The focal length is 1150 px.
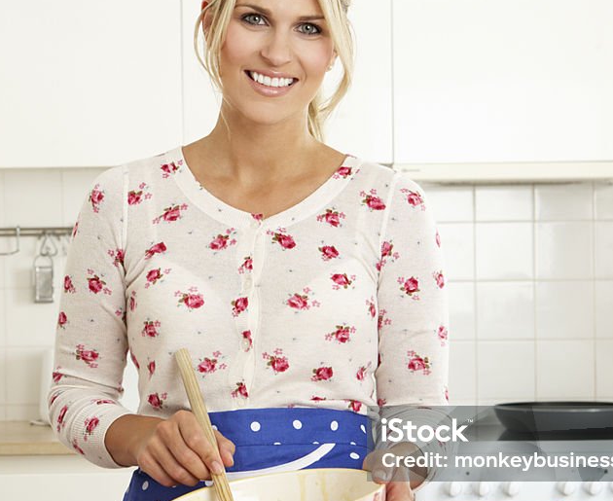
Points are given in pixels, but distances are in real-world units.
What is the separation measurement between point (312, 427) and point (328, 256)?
8.2 inches

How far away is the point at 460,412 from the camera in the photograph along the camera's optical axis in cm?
293

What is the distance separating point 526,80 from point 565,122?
13cm

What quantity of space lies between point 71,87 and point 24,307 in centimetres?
65

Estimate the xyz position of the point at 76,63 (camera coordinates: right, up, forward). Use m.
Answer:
(-0.53, 0.43, 2.67)

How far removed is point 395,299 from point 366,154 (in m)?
1.37

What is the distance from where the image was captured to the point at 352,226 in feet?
4.57

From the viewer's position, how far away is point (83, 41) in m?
2.67

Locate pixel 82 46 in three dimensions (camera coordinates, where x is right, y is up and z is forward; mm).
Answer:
(-521, 474, 2674)

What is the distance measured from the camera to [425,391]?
1.34 meters

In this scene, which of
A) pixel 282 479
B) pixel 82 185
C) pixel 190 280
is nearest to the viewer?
pixel 282 479

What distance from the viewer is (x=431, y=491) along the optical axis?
2.42 metres

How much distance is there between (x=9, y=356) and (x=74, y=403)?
175 centimetres

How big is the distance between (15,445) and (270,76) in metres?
1.42

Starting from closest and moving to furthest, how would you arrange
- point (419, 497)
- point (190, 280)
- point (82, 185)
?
1. point (190, 280)
2. point (419, 497)
3. point (82, 185)

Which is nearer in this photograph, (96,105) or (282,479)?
(282,479)

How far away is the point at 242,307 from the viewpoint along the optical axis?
134 cm

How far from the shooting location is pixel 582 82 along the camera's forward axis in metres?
2.71

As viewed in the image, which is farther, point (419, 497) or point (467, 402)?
point (467, 402)

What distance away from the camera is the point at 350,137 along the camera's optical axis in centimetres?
271

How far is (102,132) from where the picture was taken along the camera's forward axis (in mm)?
2671

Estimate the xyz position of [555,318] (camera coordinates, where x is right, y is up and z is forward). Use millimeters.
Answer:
(654, -180, 3037)

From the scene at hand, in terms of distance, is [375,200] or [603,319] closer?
[375,200]
